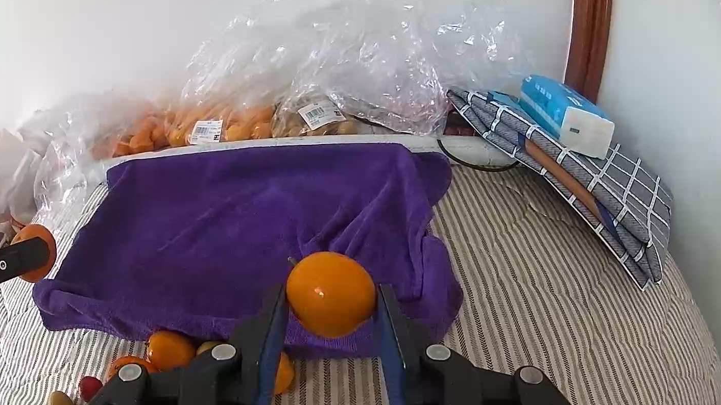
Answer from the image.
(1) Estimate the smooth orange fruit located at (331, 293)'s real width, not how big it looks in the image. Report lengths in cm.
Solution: 2.9 centimetres
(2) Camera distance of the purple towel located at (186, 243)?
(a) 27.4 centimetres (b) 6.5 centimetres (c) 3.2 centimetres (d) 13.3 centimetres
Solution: a
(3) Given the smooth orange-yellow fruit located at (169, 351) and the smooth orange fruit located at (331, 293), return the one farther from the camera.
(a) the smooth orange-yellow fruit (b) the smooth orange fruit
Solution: a
